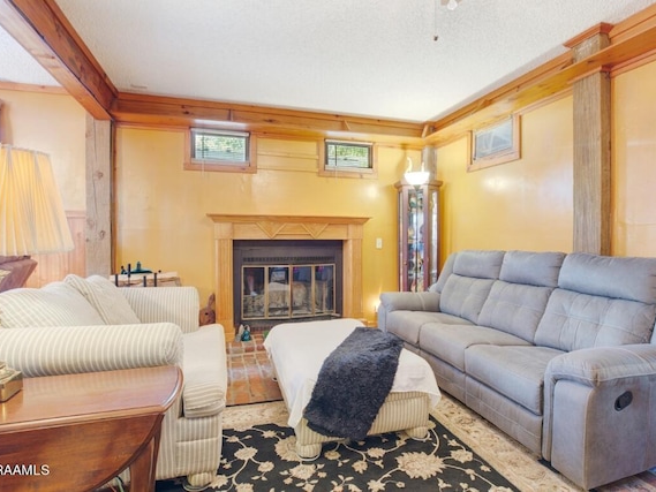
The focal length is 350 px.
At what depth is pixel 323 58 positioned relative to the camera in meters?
2.82

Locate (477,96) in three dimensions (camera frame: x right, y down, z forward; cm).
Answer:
(154, -155, 363)

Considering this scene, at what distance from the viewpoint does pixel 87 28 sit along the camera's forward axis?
2.39 m

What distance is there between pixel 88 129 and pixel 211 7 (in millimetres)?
2128

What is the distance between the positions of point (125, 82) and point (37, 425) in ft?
10.8

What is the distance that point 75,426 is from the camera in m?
0.93

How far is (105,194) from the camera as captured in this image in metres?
3.46

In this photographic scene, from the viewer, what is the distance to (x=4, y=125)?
331 centimetres

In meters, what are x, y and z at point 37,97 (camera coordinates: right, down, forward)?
(-2.95, -1.51, 3.39)

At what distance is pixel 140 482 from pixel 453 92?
3821 mm

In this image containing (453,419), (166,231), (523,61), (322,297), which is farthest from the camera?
(322,297)

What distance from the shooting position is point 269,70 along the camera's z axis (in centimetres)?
303

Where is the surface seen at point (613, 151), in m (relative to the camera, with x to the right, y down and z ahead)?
(2.14, -0.71, 2.69)

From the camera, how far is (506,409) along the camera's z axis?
2017 mm

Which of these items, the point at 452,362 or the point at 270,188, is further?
the point at 270,188

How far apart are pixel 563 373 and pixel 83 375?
204 centimetres

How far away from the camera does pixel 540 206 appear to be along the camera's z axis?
325cm

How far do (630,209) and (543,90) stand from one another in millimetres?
1217

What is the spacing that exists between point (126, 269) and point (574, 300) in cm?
401

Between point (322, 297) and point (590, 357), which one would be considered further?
point (322, 297)

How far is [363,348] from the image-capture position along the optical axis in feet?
7.00

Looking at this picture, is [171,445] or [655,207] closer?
[171,445]

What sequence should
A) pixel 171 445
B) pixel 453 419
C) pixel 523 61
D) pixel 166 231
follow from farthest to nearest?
pixel 166 231, pixel 523 61, pixel 453 419, pixel 171 445
